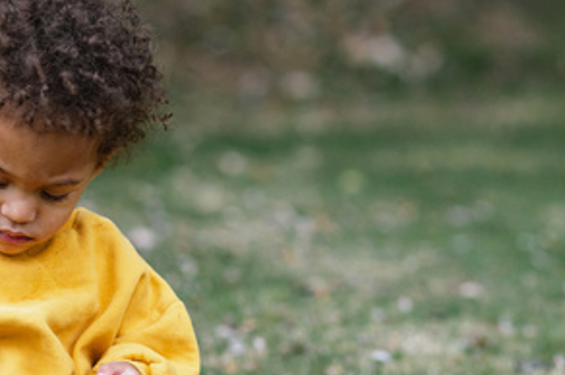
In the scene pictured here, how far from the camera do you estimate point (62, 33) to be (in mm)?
3103

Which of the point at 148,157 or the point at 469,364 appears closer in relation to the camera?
the point at 469,364

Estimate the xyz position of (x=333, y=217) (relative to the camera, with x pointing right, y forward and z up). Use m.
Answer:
(0.28, 7.79, -0.16)

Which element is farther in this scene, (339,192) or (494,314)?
(339,192)

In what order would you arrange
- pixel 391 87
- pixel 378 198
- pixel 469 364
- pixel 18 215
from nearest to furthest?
pixel 18 215 → pixel 469 364 → pixel 378 198 → pixel 391 87

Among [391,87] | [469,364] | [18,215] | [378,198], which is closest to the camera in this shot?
[18,215]

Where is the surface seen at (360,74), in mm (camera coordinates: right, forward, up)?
(615, 11187, 887)

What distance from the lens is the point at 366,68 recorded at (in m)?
11.2

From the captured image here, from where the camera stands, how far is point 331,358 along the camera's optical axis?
5.07 m

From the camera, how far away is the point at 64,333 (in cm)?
332

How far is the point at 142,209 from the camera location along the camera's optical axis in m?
7.80

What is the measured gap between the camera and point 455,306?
235 inches

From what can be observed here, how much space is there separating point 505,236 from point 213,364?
2809 millimetres

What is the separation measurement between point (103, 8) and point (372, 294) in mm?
3162

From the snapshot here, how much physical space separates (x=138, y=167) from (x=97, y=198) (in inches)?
40.1

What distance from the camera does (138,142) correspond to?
3355 millimetres

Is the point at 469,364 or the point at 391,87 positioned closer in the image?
the point at 469,364

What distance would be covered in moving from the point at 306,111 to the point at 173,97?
1051 mm

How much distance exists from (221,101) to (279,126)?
0.70 metres

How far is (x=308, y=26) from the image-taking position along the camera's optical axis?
1145 centimetres

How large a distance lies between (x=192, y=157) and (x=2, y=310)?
20.4ft

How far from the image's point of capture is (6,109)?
304cm

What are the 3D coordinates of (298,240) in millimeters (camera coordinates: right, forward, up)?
(84, 7210, -269)
